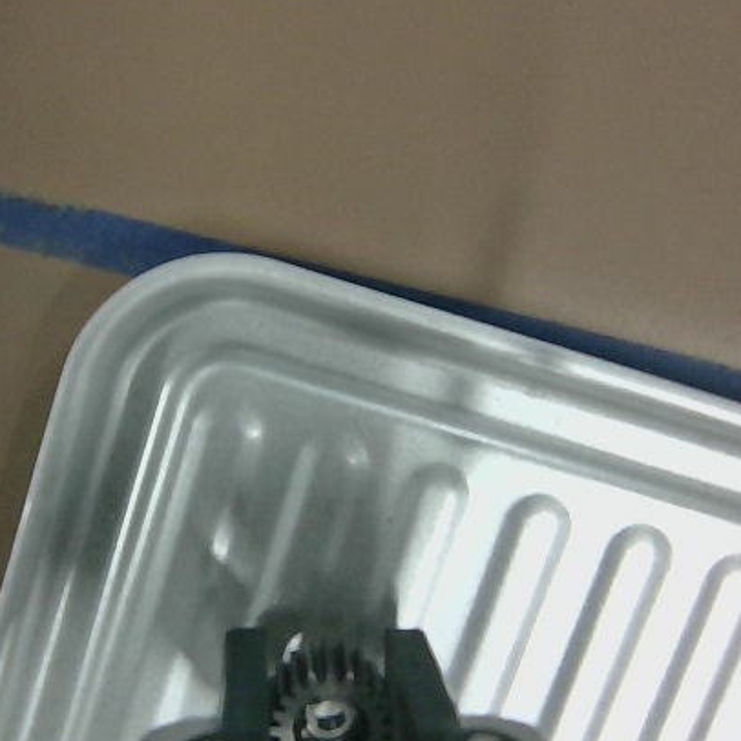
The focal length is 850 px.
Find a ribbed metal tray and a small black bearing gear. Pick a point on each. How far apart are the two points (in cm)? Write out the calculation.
Ribbed metal tray: pixel (289, 449), depth: about 14.9 cm
Small black bearing gear: pixel (329, 720), depth: about 14.1 cm
Gap in the image plane: about 4.5 cm
Depth gap = 14.9 - 14.1 = 0.8 cm
Total distance = sqrt(gap in the image plane^2 + depth gap^2) = sqrt(4.5^2 + 0.8^2) = 4.6 cm
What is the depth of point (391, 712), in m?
0.13
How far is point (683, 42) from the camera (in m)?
0.14
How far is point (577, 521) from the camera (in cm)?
15.5
